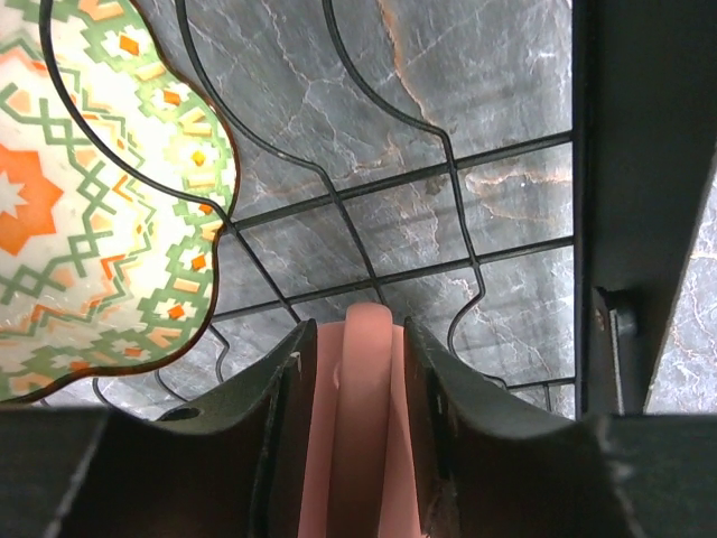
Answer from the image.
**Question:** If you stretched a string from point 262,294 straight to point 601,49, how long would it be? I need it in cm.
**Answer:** ~15.2 centimeters

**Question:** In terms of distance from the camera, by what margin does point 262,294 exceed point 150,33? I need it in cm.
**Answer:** ~8.2 centimeters

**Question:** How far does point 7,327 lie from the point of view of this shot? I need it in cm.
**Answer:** ~10.3 centimeters

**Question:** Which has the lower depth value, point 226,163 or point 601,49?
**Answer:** Point 601,49

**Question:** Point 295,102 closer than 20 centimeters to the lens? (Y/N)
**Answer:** Y

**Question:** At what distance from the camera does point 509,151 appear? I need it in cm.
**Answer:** ~14.3 centimeters

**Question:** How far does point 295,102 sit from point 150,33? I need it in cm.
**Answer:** ~4.1 centimeters

